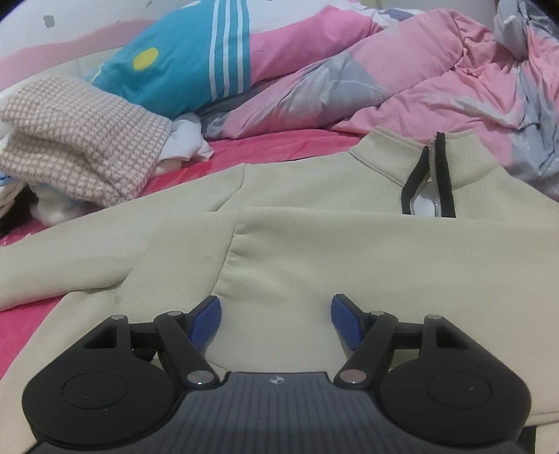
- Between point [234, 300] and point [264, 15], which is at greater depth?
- That would be point [264, 15].
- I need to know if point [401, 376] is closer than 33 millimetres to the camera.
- no
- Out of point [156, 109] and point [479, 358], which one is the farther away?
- That's point [156, 109].
